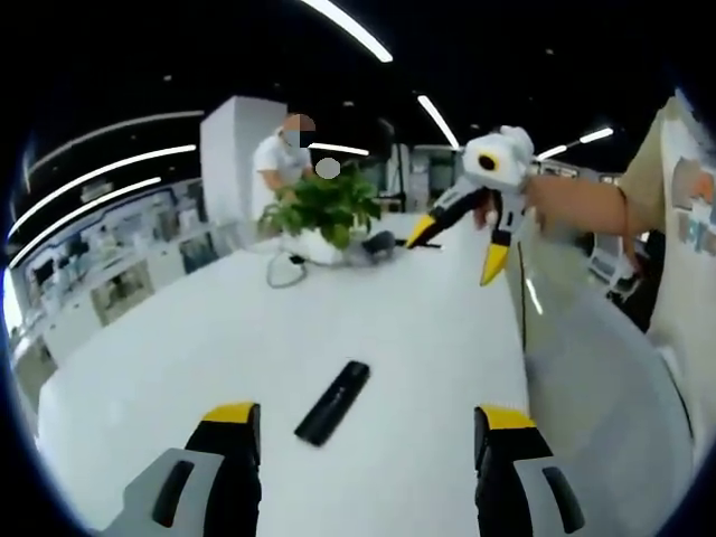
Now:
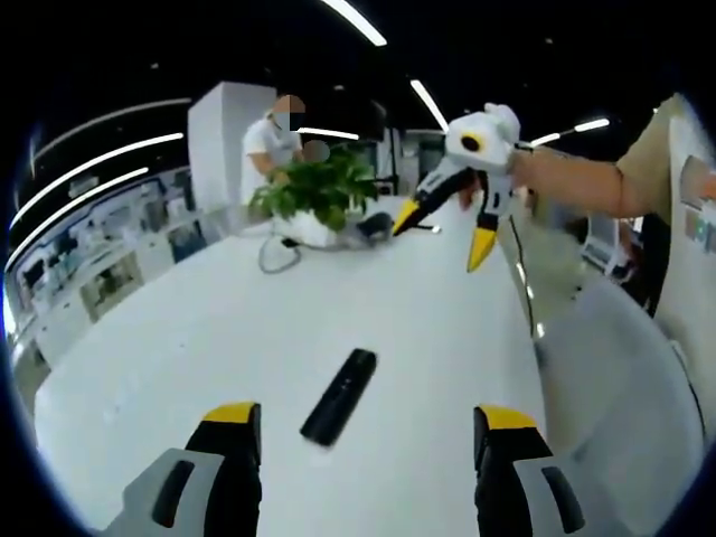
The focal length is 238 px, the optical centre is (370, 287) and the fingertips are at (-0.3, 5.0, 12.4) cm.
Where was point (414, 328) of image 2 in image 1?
[410, 342]
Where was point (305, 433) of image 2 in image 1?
[299, 434]
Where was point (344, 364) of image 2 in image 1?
[339, 374]
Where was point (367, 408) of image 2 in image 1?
[360, 413]
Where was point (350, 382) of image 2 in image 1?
[344, 390]
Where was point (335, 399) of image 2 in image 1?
[329, 404]
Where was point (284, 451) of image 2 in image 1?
[280, 451]
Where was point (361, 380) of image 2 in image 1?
[355, 389]
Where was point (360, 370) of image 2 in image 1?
[355, 380]
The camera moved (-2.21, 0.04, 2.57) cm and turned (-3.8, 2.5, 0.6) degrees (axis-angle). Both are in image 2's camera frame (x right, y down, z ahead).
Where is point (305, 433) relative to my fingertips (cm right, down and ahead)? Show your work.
In image 1: (299, 434)
Lens distortion: too large to triangulate
Estimated depth ~ 22.0 cm
Right of the camera ~ -7.1 cm
Down from the camera ~ 16.1 cm
From the fingertips = (right, down, depth) - fingertips = (-7.1, 16.1, 22.0) - (-0.3, 5.0, 12.4) = (-6.8, 11.1, 9.6) cm
Between the fingers? no
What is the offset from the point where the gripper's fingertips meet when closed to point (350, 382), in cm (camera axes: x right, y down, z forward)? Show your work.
In image 1: (344, 390)
Lens distortion: small
Corrected for the turn = (344, 390) rotated by (3.8, -2.5, -0.6) degrees = (335, 373)
Parallax in x = 335 - 350 = -15 px
Pixels from centre = 335 - 370 = -35 px
Depth = (focal length * move right - pixels from centre * move ahead) / parallax = (238 * (-2.21) - (-35) * 2.57) / (-15) = (-525.98 - (-89.95)) / (-15) = -436.03 / (-15) = 29.1 cm
Right of the camera ~ -2.6 cm
Down from the camera ~ 12.2 cm
From the fingertips = (right, down, depth) - fingertips = (-2.6, 12.2, 29.1) - (-0.3, 5.0, 12.4) = (-2.3, 7.2, 16.7) cm
Between the fingers? no
